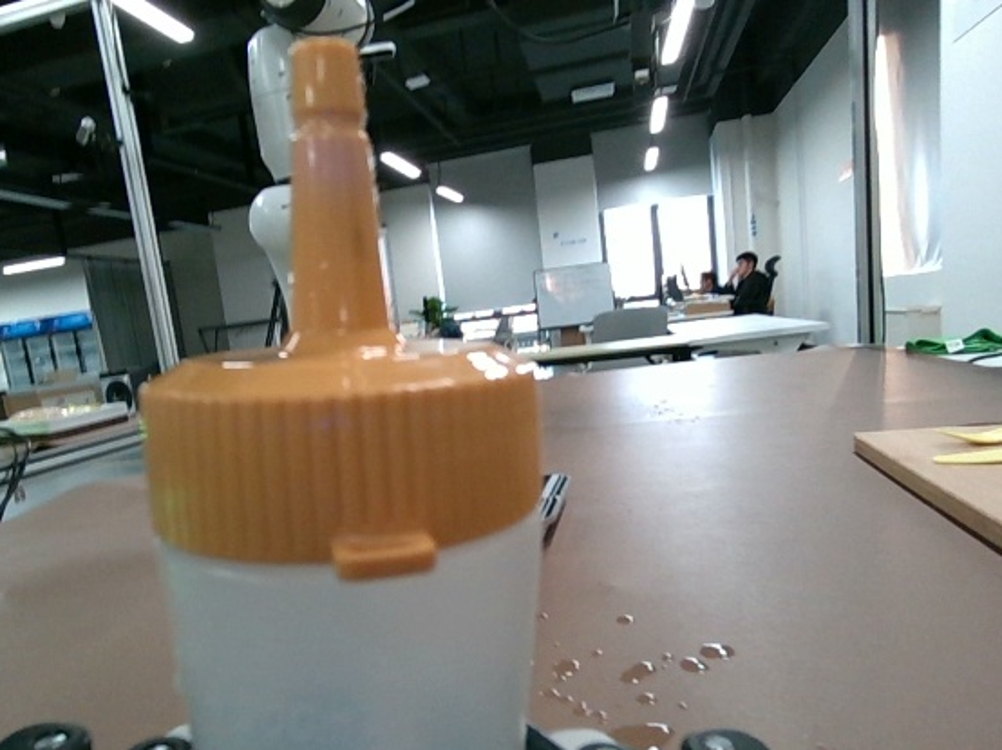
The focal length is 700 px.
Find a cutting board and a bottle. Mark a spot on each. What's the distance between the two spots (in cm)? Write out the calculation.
Cutting board: pixel (981, 497), depth ≈ 43.4 cm
Bottle: pixel (346, 474), depth ≈ 6.9 cm
Gap in the image plane ≈ 34.4 cm
Depth gap = 43.4 - 6.9 = 36.5 cm
Straight-line distance = sqrt(gap in the image plane^2 + depth gap^2) = sqrt(34.4^2 + 36.5^2) = 50.2 cm
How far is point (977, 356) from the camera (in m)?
1.194
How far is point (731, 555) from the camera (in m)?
0.436
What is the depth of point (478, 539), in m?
0.076
